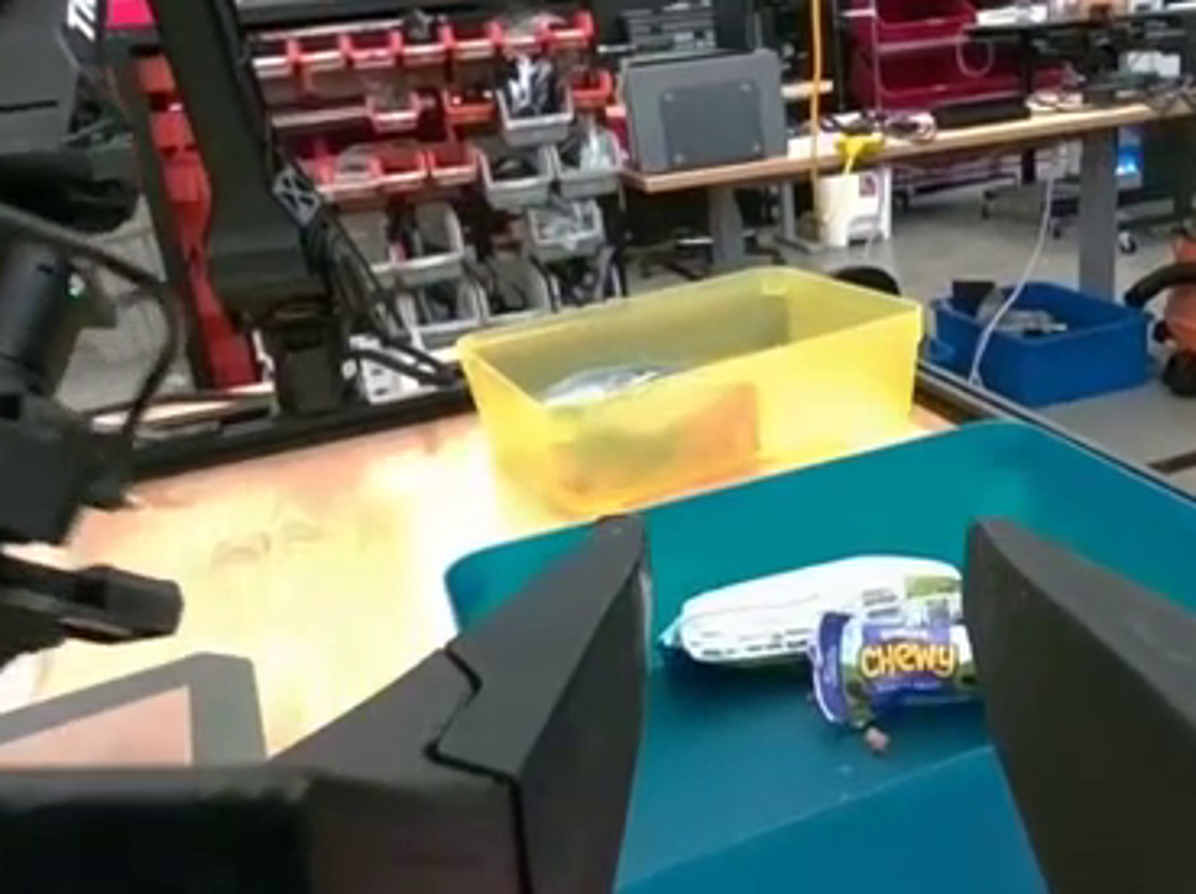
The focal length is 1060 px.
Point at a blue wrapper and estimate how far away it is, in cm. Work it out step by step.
Pixel: (892, 665)
Edges: (892, 620), (892, 710)
Apparent size = 710 - 620 = 90 px
Real size ≈ 3.2 cm
Distance from the camera = focal length × real size / apparent size = 1060 × 3.2 / 90 = 37.7 cm
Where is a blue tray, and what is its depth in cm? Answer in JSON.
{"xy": [808, 843], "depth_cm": 26.1}
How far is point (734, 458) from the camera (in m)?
0.627
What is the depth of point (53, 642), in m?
0.376
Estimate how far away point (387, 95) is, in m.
2.286
